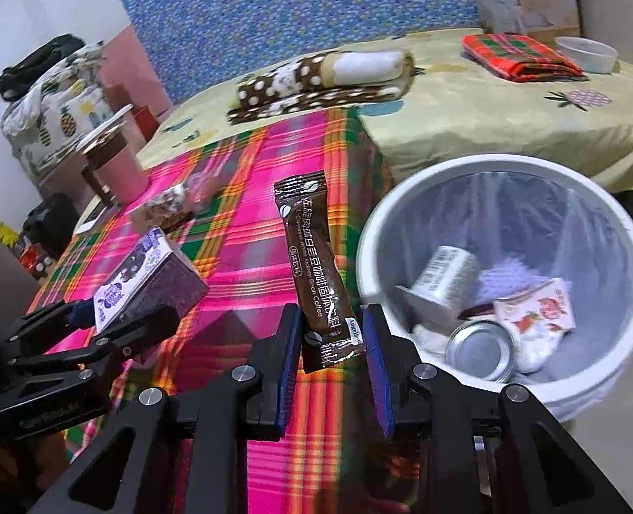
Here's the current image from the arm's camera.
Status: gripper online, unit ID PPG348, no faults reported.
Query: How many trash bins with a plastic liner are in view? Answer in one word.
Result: One
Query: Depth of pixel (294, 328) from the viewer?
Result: roughly 10.3 centimetres
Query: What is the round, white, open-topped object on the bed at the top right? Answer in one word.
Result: Bowl
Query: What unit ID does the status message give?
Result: The unit ID is PPG348.
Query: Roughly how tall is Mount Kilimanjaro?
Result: Mount Kilimanjaro is about 5,895 metres tall.
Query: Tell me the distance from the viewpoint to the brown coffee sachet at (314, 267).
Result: roughly 13.6 centimetres
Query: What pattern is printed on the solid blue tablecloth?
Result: It's not solid blue; it's multicoloured plaid.
